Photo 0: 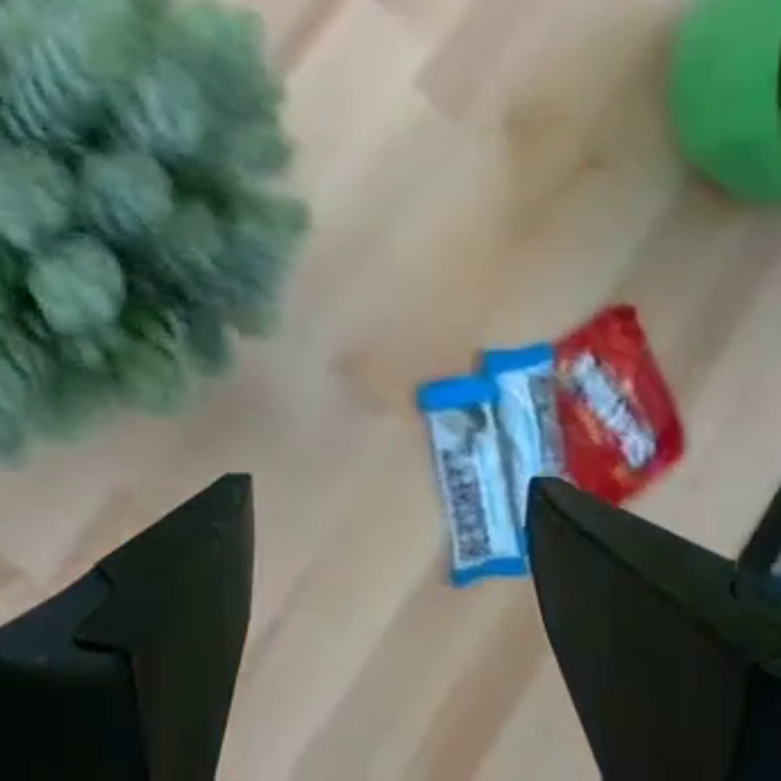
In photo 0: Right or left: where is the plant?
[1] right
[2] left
[2] left
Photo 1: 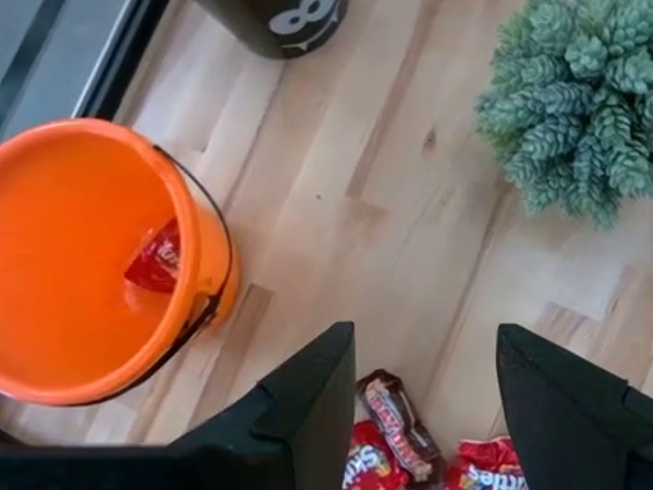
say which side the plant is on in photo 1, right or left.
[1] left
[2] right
[2] right
